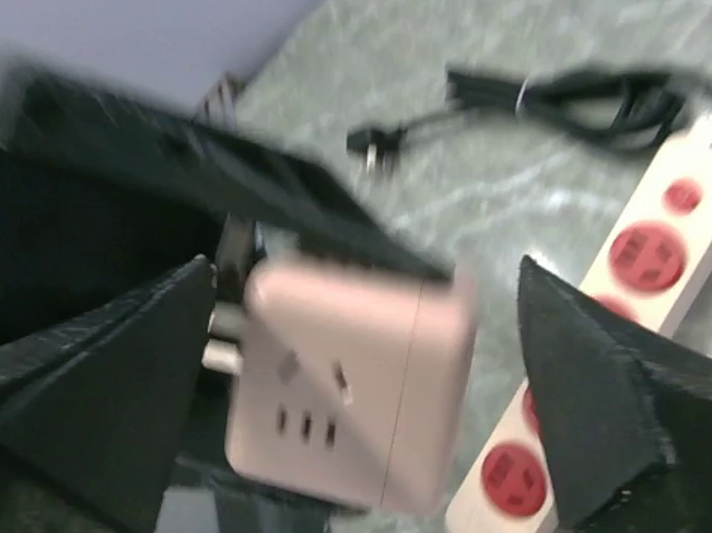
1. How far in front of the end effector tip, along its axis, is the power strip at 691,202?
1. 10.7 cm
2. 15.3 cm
1
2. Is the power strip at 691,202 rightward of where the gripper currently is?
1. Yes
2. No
1
